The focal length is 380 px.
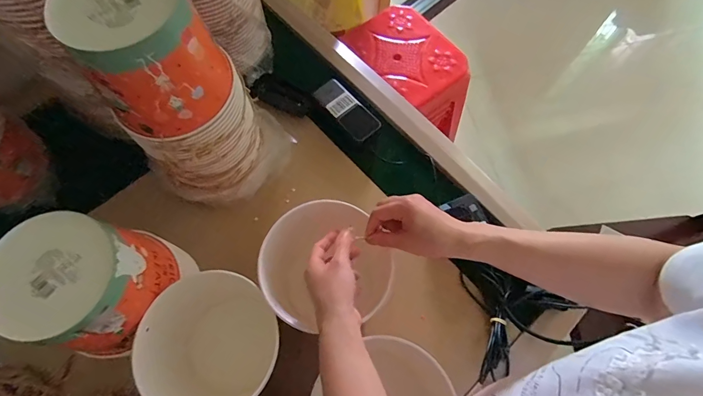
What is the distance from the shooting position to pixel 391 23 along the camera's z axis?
979mm

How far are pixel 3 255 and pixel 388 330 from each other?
465 mm

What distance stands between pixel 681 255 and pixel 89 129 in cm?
81.3

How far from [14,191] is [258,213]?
0.356 meters

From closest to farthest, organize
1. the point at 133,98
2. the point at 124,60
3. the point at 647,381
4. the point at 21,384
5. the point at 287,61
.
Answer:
1. the point at 647,381
2. the point at 124,60
3. the point at 133,98
4. the point at 21,384
5. the point at 287,61

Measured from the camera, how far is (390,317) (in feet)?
1.864

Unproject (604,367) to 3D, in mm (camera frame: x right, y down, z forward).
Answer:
(187, 125, 279)

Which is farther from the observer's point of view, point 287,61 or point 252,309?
point 287,61

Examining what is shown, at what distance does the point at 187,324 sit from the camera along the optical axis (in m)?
0.438

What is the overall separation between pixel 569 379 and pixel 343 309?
0.201 metres

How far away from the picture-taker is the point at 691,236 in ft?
3.181

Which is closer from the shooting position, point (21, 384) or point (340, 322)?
point (340, 322)

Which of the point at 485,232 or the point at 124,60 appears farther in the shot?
the point at 485,232

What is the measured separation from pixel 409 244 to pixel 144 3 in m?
0.376

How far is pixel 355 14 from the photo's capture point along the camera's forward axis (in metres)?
1.149

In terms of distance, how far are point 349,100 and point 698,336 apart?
53.4cm

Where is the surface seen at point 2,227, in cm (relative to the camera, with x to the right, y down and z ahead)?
(-63.3, 5.4, 68.7)

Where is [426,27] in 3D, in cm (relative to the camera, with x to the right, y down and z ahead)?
(19.1, -43.3, 96.0)

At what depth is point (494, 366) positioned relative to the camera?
0.523 metres

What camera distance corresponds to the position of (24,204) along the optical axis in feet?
1.911

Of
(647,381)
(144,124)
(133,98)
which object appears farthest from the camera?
(144,124)

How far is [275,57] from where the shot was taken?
72.9cm

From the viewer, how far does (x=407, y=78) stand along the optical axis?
0.915m
